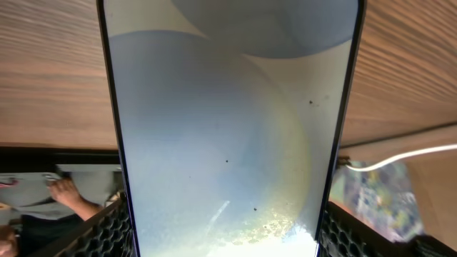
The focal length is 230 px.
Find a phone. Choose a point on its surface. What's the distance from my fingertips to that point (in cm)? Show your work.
Where the fingertips would meet: at (226, 210), depth ≈ 9.5 cm
Phone: at (230, 68), depth ≈ 6.7 cm
Ahead = object depth − fingertip depth = 6.7 − 9.5 = -2.8 cm
Right of the fingertips ≈ 0.2 cm
Down from the fingertips ≈ -5.1 cm
Distance = √(ahead² + right² + down²) = √((-2.8)² + 0.2² + (-5.1)²) = 5.8 cm
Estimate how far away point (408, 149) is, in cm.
46.2
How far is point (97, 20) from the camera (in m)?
0.090
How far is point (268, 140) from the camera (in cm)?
7.7
